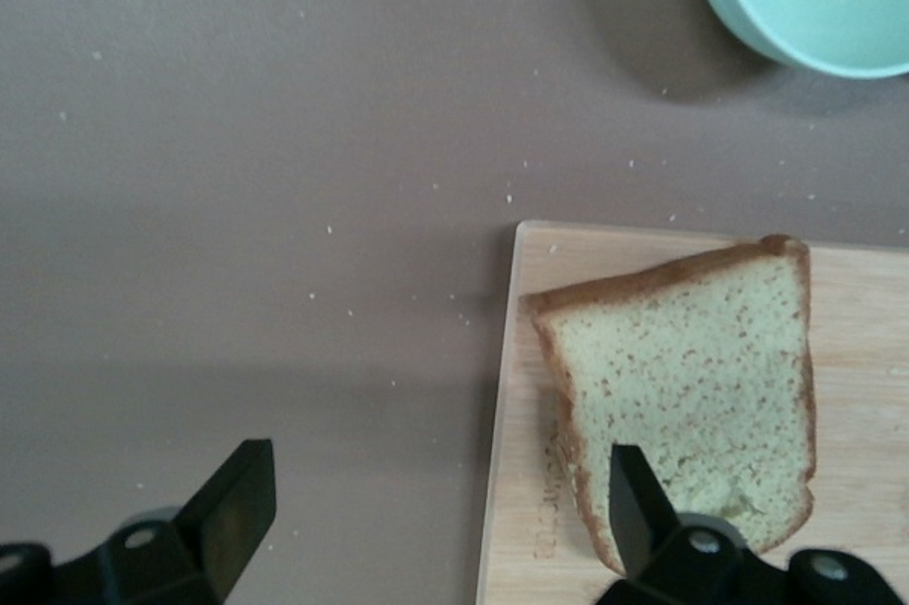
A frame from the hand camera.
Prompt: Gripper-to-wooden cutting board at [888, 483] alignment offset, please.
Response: 0.209 meters to the right, then 0.070 meters down

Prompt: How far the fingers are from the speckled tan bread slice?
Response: 0.118 meters

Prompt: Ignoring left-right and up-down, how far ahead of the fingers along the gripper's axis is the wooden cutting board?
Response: 0.109 meters

